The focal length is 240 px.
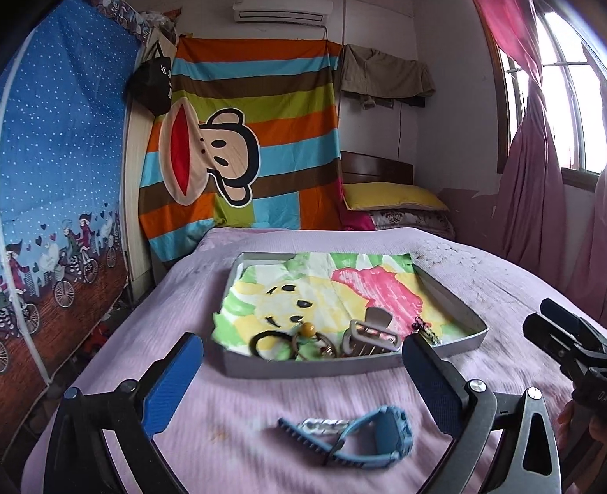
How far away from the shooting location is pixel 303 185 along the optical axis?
150.1 centimetres

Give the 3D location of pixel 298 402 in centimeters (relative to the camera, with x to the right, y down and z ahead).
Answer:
(-0.5, 13.9, 18.4)

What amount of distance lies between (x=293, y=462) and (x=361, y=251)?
45.6cm

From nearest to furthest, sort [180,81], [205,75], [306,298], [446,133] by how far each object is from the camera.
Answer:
1. [306,298]
2. [180,81]
3. [205,75]
4. [446,133]

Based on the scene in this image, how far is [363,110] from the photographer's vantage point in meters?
1.634

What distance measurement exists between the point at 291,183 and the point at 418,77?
1427mm

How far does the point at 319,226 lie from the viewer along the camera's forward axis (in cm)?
144.5

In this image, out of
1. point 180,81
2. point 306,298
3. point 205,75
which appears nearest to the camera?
point 306,298

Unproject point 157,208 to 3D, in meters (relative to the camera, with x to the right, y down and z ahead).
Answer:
(-0.812, -0.232, 1.157)

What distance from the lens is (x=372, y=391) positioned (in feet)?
0.668

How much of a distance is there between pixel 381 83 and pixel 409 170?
29.84 inches

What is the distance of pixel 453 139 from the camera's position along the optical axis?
1.327 metres

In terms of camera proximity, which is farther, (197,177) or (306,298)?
(197,177)

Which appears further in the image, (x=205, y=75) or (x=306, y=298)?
(x=205, y=75)

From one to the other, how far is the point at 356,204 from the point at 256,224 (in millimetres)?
585

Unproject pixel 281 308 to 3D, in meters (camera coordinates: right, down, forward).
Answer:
(-0.030, 0.084, 0.318)

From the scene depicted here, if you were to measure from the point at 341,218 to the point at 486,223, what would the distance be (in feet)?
2.826

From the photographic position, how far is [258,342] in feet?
0.802

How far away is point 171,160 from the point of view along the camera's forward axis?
1177mm

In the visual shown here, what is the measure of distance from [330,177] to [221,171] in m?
0.669

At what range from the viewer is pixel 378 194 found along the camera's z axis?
1325mm

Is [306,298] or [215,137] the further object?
[215,137]

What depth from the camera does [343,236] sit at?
0.606 meters
